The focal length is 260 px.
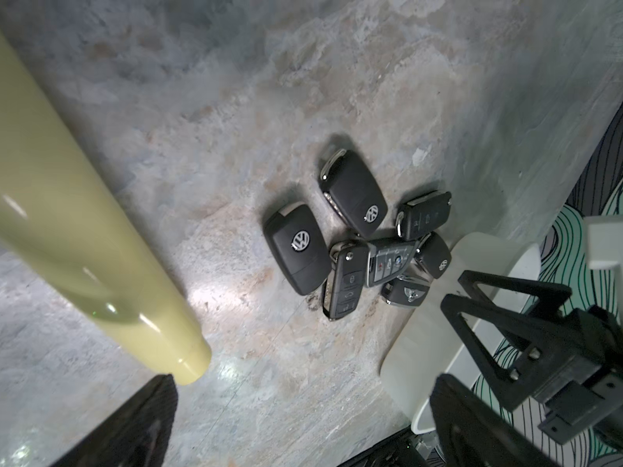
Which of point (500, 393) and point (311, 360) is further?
point (311, 360)

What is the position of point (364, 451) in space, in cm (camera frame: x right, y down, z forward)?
(8.4, 32.9, 41.9)

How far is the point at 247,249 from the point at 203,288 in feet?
0.109

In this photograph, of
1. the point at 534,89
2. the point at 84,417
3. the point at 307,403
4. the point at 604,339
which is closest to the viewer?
the point at 84,417

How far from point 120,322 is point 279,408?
0.188 meters

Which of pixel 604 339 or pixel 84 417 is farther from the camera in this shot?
pixel 604 339

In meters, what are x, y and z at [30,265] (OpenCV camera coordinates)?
(-0.095, 0.010, 0.084)

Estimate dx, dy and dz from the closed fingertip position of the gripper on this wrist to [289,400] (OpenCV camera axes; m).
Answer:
(-0.018, 0.096, 0.151)

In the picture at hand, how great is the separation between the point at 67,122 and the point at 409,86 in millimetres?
197

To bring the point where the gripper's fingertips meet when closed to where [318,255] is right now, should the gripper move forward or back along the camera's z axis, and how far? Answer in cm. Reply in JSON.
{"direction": "forward", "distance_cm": 8.1}

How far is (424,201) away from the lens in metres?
0.235

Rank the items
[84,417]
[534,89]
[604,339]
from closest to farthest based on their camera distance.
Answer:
1. [84,417]
2. [604,339]
3. [534,89]

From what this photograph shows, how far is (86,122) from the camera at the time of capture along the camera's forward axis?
0.098 metres

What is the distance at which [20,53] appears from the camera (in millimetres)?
83

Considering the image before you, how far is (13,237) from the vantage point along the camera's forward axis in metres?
0.077

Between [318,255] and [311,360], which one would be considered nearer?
[318,255]

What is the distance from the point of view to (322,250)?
0.177 m

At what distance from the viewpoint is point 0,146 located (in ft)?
0.220

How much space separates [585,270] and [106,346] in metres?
0.843

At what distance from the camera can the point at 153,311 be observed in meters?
0.110

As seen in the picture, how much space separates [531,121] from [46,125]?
44.3cm

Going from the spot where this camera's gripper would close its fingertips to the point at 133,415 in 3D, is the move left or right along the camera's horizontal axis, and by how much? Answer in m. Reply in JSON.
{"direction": "left", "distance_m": 0.046}

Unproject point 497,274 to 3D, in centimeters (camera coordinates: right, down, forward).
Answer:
(19.6, 4.0, 28.4)

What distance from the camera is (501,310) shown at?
0.204 meters

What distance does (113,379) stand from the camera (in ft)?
0.456

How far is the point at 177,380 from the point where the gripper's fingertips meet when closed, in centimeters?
7.9

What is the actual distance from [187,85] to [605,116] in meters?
0.734
